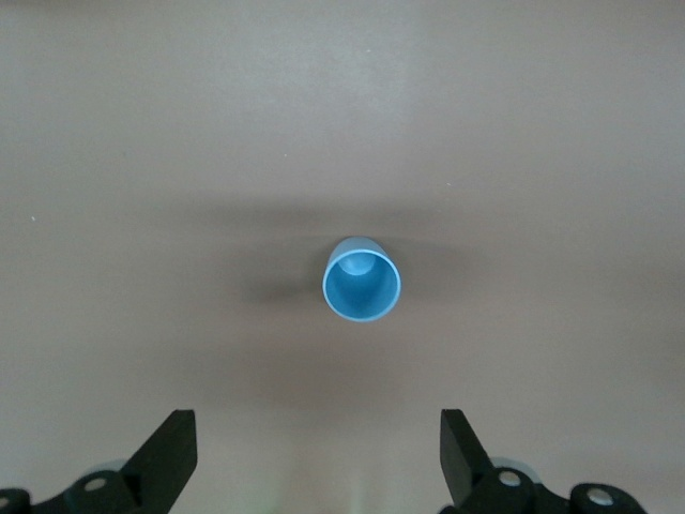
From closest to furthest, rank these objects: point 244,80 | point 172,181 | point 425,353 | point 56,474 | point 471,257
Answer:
1. point 244,80
2. point 172,181
3. point 471,257
4. point 425,353
5. point 56,474

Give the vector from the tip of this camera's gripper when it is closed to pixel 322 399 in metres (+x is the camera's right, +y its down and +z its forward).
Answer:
(-0.022, 0.131, 0.415)

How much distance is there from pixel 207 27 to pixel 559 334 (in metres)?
0.567

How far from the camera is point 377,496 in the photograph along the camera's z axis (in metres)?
0.642

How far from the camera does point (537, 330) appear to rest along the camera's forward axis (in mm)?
555

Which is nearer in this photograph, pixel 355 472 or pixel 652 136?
pixel 652 136

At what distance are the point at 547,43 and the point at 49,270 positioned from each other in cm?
63.3

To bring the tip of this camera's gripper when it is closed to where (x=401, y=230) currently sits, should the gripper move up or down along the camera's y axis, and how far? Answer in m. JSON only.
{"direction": "up", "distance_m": 0.100}

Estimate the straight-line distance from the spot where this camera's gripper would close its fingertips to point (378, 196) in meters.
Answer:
0.359

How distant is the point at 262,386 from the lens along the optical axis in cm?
56.9

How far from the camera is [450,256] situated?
0.519 m

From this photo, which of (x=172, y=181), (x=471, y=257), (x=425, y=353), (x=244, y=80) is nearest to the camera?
(x=244, y=80)

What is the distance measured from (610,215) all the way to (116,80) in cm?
59.2

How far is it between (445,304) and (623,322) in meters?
0.247

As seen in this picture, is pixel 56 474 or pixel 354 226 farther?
pixel 56 474

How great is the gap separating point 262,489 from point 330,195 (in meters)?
0.462

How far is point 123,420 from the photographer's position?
0.579m

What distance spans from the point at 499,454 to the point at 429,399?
0.150 metres

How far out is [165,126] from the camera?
1.498 feet

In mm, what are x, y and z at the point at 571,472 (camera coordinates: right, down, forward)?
(350, 328, 638)

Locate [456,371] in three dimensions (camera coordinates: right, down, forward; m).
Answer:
(0.153, 0.151, 0.572)

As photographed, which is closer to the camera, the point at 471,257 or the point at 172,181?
the point at 172,181

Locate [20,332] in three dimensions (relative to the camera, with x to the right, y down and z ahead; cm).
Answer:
(-41.9, 9.1, 53.0)

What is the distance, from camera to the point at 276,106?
45.4 cm

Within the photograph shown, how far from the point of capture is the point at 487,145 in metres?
0.476

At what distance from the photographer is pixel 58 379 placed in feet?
1.820

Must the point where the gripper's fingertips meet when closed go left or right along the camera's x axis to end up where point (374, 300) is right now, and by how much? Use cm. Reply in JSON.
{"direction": "right", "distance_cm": 4.3}
